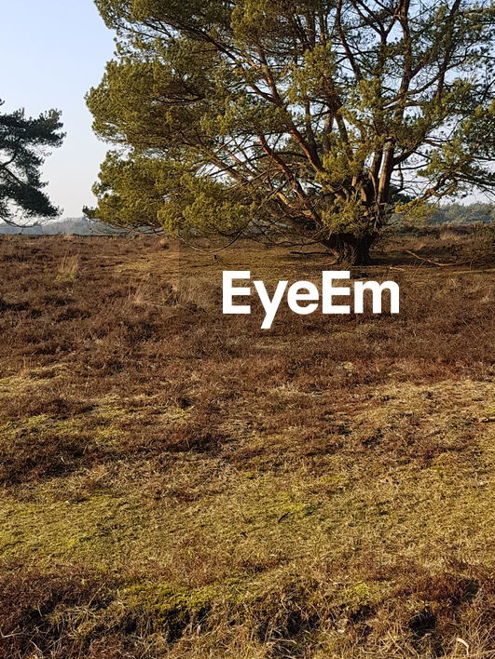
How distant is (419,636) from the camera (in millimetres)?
3468

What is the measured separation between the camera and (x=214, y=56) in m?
19.4

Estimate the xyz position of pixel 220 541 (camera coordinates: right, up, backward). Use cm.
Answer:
(-18, -155, -475)

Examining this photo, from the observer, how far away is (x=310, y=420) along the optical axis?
7.19 meters

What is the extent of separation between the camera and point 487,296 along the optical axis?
14018mm

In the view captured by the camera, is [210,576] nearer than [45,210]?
Yes

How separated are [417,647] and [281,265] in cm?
1847

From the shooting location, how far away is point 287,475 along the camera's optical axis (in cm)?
587

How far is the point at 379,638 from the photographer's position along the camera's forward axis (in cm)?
347

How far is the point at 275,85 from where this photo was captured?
1841cm

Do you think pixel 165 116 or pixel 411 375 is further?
pixel 165 116

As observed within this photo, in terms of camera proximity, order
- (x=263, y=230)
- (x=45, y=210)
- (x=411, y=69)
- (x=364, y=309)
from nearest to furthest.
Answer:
(x=364, y=309), (x=411, y=69), (x=263, y=230), (x=45, y=210)

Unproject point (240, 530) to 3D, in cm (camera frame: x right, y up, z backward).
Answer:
(-3, -152, -490)

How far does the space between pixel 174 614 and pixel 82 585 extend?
70cm

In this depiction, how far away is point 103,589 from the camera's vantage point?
164 inches

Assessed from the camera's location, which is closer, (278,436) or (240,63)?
(278,436)

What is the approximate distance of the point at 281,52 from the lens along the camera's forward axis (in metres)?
18.6

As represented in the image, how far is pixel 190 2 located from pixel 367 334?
1204cm

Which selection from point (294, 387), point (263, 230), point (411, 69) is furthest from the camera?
point (263, 230)

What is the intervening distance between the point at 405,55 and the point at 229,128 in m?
5.29

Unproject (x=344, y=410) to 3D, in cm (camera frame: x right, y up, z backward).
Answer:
(118, -97, -748)

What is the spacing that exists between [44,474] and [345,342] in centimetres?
575

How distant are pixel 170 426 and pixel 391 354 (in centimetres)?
417
